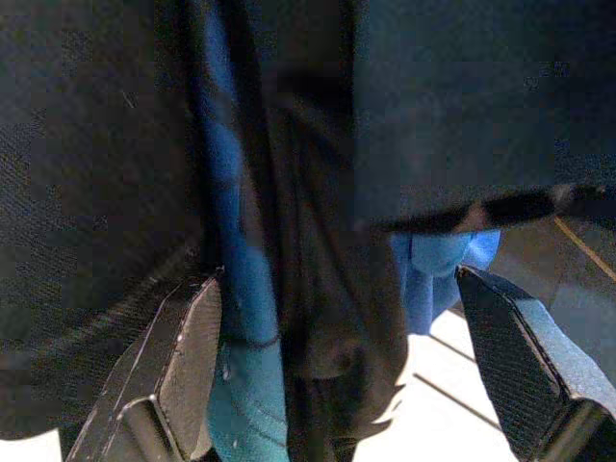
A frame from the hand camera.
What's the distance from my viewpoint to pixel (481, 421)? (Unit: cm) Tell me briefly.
I'd say 83.8 cm.
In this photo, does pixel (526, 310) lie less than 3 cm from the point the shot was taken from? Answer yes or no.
no
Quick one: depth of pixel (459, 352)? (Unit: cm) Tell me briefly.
About 97.0 cm.
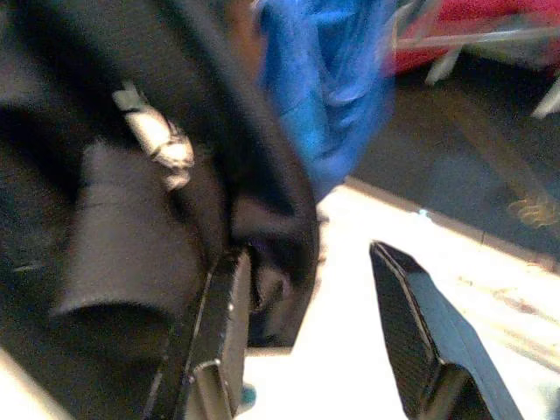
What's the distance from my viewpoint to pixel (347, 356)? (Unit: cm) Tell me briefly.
I'd say 80.8 cm.
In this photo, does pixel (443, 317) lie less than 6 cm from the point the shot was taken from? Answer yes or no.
no
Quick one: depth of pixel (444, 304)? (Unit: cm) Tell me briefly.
About 7.9 cm.
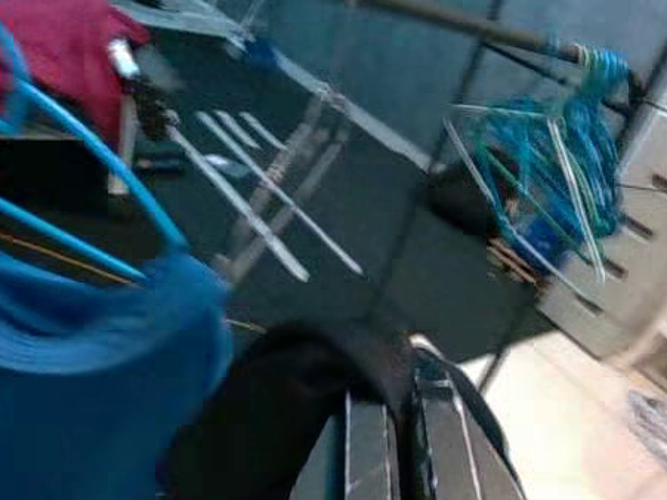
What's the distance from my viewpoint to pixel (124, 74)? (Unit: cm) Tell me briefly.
I'd say 111.7 cm.
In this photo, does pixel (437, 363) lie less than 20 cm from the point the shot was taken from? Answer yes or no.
yes
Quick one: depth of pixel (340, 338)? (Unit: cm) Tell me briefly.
About 9.3 cm.
